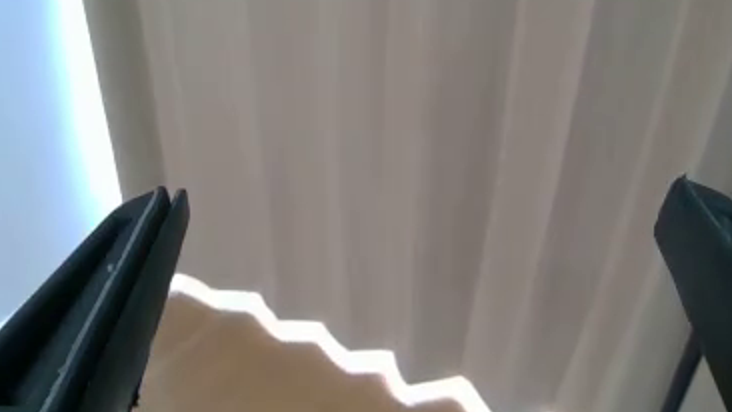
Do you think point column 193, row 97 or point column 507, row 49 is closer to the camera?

point column 507, row 49

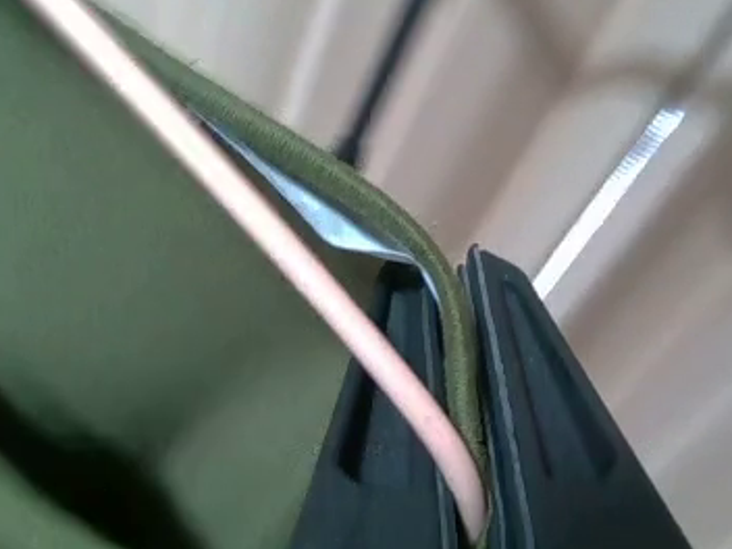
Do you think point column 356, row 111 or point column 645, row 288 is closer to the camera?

point column 645, row 288

